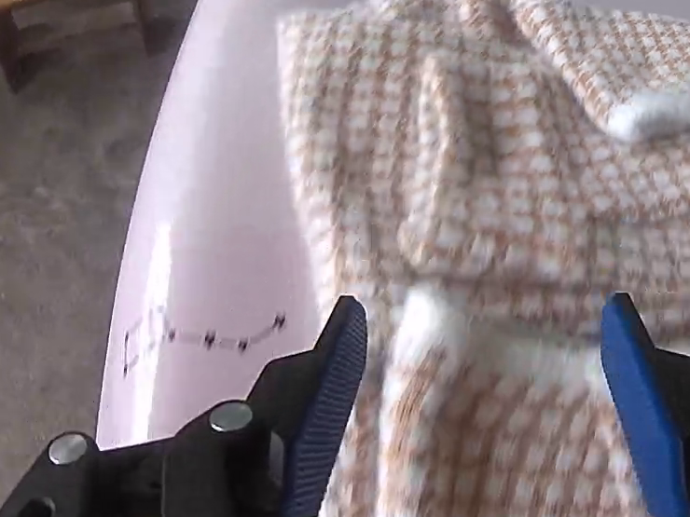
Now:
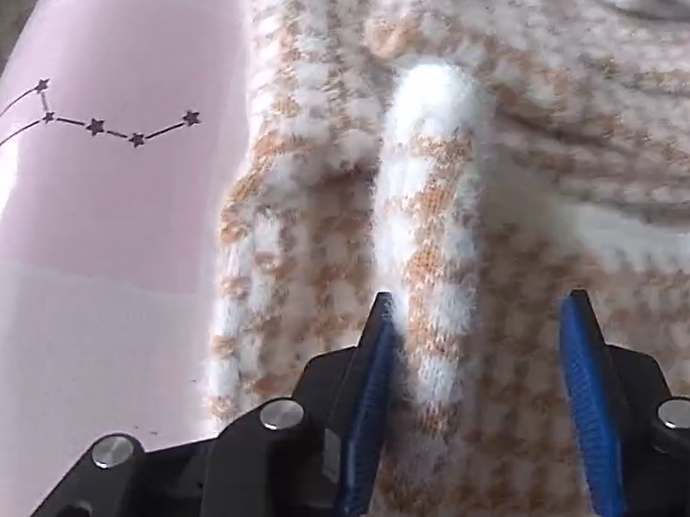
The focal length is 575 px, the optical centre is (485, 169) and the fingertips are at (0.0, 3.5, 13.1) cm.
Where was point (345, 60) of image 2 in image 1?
[386, 271]
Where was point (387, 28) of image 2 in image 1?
[414, 241]
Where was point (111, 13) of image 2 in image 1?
[198, 258]
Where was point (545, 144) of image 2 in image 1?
[559, 301]
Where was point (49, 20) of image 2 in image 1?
[151, 258]
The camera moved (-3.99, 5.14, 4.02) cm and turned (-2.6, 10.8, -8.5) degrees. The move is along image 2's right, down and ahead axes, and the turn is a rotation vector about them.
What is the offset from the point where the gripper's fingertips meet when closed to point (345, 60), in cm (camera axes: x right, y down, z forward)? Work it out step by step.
Match in image 1: (386, 271)
Lens distortion: small
Without the rotation = (386, 271) rotated by (2.6, -10.8, 8.5) degrees = (258, 224)
Disparity in y = 224 − 60 = 164 px
Pixels from centre = 224 − 169 = 55 px
Depth = (focal length × move down − pixels from centre × move ahead) ÷ disparity = (575 × 5.14 − 55 × 4.02) ÷ 164 = (2955.5 − 221.1) ÷ 164 = 2734.4 ÷ 164 = 16.7 cm
Right of the camera ≈ -4.2 cm
Down from the camera ≈ -3.3 cm
From the fingertips = (right, down, depth) − fingertips = (-4.2, -3.3, 16.7) − (0.0, 3.5, 13.1) = (-4.2, -6.8, 3.6) cm
Between the fingers? no
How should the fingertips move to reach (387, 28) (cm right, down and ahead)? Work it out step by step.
Match in image 1: (414, 241)
Lens distortion: small
Without the rotation = (414, 241) rotated by (2.6, -10.8, 8.5) degrees = (292, 197)
Disparity in y = 197 − 28 = 169 px
Pixels from centre = 197 − 169 = 28 px
Depth = (focal length × move down − pixels from centre × move ahead) ÷ disparity = (575 × 5.14 − 28 × 4.02) ÷ 169 = (2955.5 − 112.56) ÷ 169 = 2842.94 ÷ 169 = 16.8 cm
Right of the camera ≈ -3.0 cm
Down from the camera ≈ -4.3 cm
From the fingertips = (right, down, depth) − fingertips = (-3.0, -4.3, 16.8) − (0.0, 3.5, 13.1) = (-3.0, -7.8, 3.7) cm
Between the fingers? no
